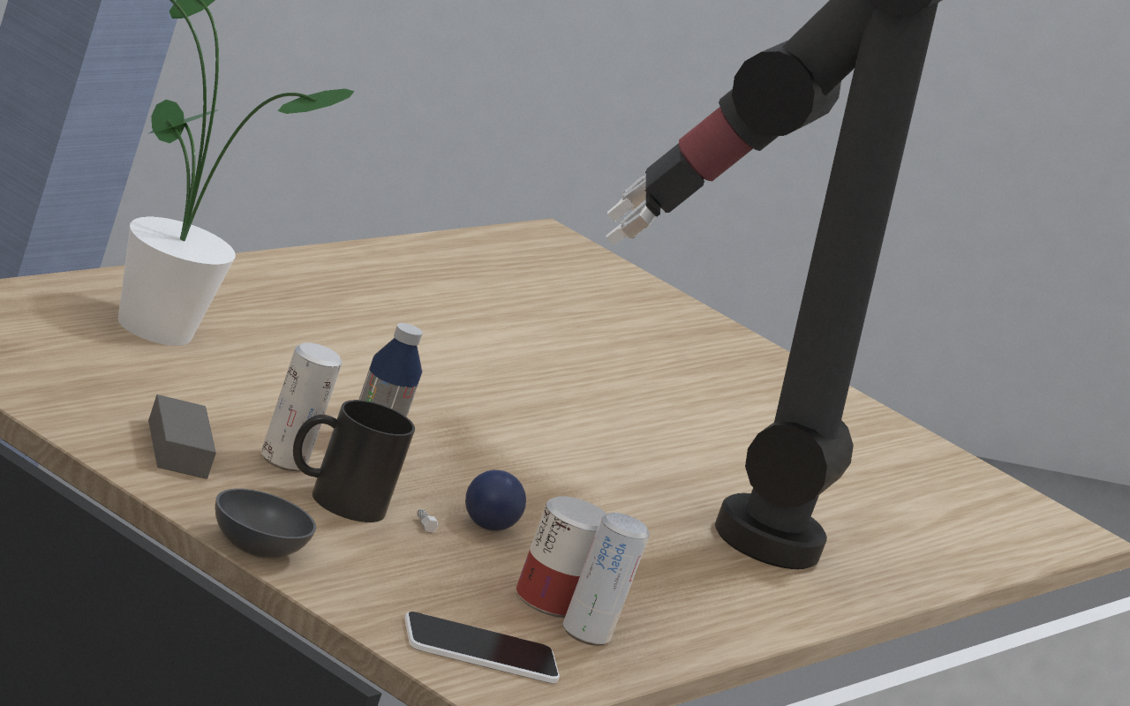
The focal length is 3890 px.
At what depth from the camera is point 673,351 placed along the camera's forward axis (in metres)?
5.026

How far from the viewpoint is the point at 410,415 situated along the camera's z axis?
4.503m

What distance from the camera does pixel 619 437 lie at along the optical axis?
4.665 m

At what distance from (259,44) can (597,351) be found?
1.977m

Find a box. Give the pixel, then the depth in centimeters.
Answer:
(182,437), 412.5 centimeters

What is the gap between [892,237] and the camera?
23.968 ft

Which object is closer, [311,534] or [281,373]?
[311,534]

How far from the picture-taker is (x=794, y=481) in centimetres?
441.2

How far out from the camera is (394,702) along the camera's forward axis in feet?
18.604

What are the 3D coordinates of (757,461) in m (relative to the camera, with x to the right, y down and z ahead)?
(0.218, 0.123, 4.423)

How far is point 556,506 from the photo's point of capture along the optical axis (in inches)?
160.68

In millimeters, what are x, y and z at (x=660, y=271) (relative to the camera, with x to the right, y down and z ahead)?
(177, -151, 7182)

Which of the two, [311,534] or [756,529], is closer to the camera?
[311,534]

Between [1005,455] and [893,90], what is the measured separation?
337.0 centimetres

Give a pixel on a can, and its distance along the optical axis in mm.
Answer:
[301, 403], 4194 mm

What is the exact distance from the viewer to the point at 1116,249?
7472 mm

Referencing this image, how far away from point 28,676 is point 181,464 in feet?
1.397

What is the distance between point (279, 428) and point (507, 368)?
1.976ft
